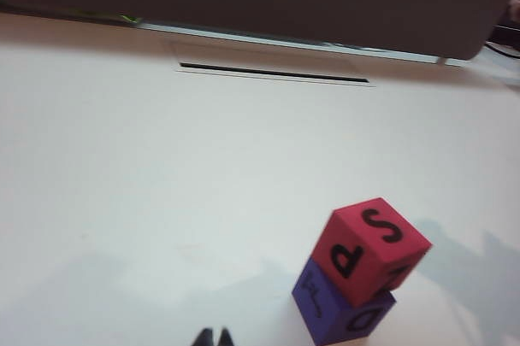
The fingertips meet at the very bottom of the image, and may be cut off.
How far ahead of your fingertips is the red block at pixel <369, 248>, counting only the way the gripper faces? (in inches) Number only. 5.5
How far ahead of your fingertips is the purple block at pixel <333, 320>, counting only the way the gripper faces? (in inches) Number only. 5.4
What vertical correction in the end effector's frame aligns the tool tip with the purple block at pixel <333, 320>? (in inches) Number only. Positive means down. 5.6
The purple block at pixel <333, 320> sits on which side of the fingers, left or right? right
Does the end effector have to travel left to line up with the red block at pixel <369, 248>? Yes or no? No
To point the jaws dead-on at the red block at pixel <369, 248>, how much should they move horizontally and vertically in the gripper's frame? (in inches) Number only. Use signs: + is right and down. (3.3, 3.1)
